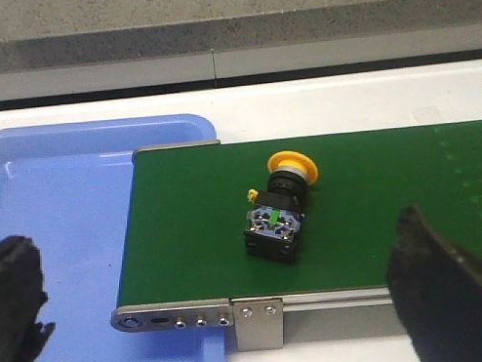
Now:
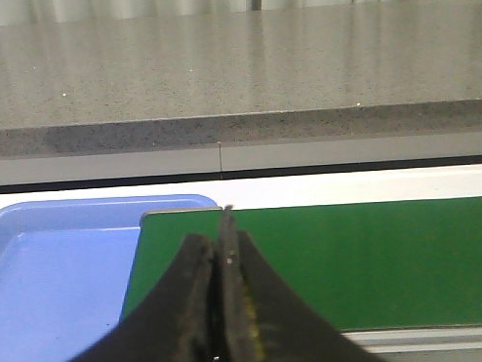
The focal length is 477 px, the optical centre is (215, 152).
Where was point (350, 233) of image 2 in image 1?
[359, 168]
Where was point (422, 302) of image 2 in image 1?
hidden
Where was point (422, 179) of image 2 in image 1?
[434, 79]
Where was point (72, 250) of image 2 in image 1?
[64, 180]
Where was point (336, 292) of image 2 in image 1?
[344, 242]
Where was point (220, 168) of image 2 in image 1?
[215, 75]
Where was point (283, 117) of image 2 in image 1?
[284, 18]
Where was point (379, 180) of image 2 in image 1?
[387, 82]
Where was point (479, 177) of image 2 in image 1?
out of view
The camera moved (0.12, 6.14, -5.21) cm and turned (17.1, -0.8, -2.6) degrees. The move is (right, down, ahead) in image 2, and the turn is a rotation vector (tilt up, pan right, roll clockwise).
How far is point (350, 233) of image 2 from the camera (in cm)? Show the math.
Same point in image 1: (359, 168)
Lens distortion: small
With the camera's turn undone = (359, 168) rotated by (-17.1, 0.8, 2.6) degrees = (371, 324)
Disparity in y = 324 - 233 = 91 px
Pixels from centre = 324 - 152 = 172 px
Depth = (focal length · move down - pixels from centre · move ahead) / disparity = (477 · 6.14 - 172 · (-5.21)) / 91 = (2928.78 - (-896.12)) / 91 = 3824.9 / 91 = 42.0 cm
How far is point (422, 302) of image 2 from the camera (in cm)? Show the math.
Same point in image 1: hidden, so can't triangulate
Depth ≈ 34.1 cm
